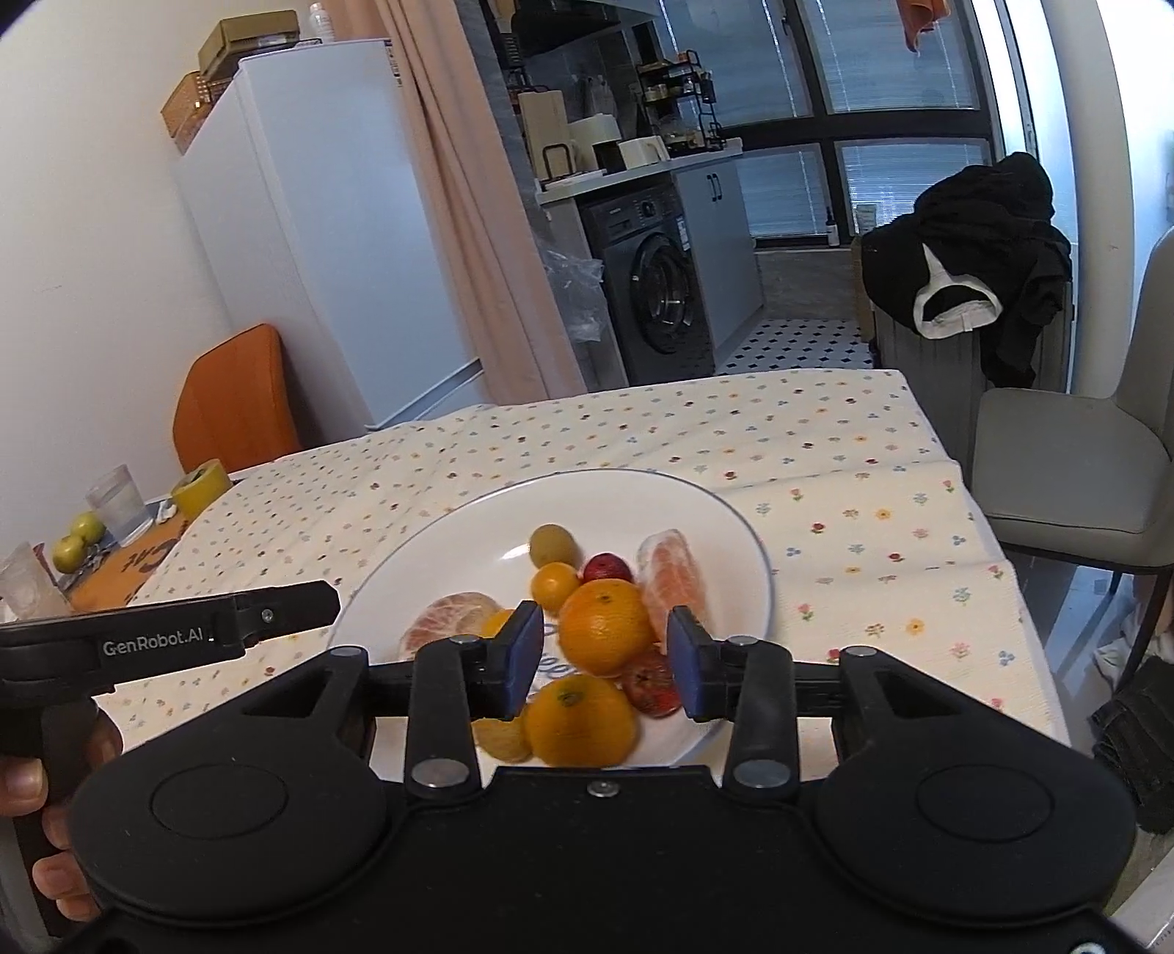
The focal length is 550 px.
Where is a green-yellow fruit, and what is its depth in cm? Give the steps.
Location: (555, 544)
Edge pixels: (528, 545), (579, 548)
Size in the image = sqrt((579 - 528)**2 + (548 - 545)**2) = 51 px
Physical size ~ 2.7 cm
Depth = focal length * physical size / size in the image = 550 * 2.7 / 51 = 29.1 cm
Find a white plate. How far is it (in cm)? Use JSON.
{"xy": [456, 536], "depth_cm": 30.2}
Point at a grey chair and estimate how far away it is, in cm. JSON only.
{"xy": [1072, 456], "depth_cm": 64.2}
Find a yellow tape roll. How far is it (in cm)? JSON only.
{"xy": [199, 485], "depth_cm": 52.1}
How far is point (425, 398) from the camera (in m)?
1.159
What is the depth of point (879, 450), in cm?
31.3
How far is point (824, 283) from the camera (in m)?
2.378
